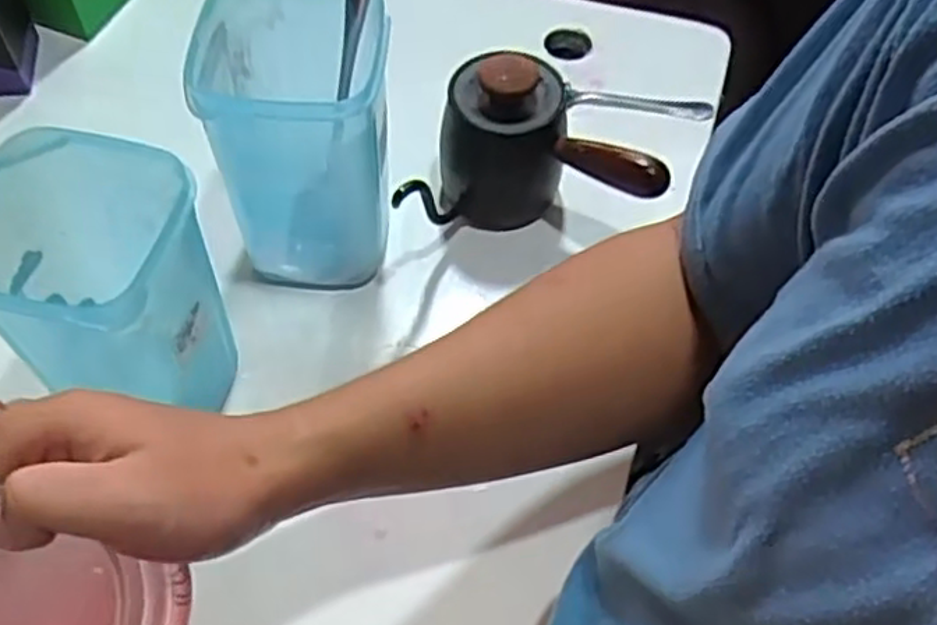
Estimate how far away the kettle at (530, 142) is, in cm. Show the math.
Endpoints: (394, 190), (666, 190)
Physical span ≈ 16.7 cm
Span in the image = 666 − 394 = 272 px
Focal length ≈ 870 px
Depth = focal length × physical span ÷ span in the image = 870 × 16.7 ÷ 272 = 53.4 cm
